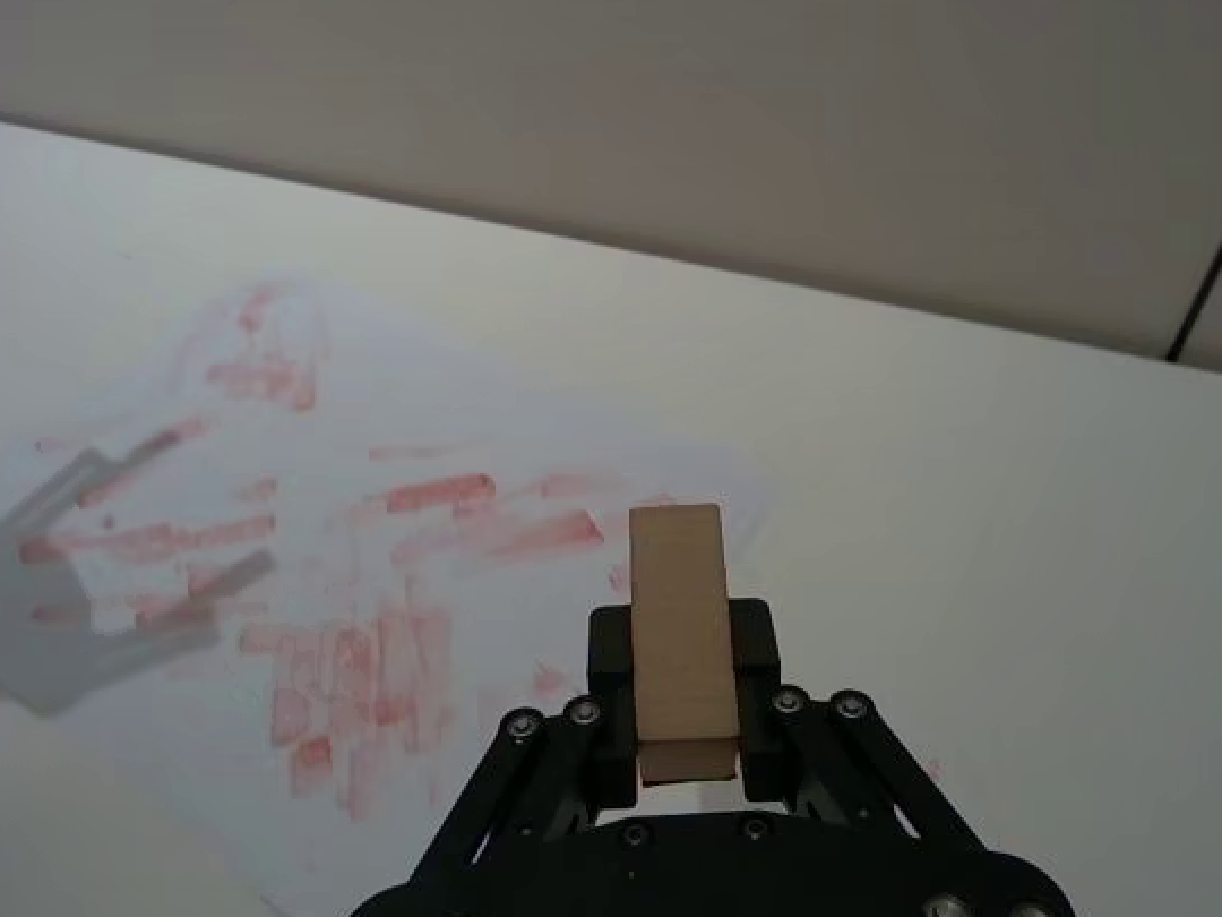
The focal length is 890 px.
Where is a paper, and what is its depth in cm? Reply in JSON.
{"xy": [284, 571], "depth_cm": 33.7}
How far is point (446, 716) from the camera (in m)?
0.299
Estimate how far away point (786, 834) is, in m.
0.110
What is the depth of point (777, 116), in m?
0.415
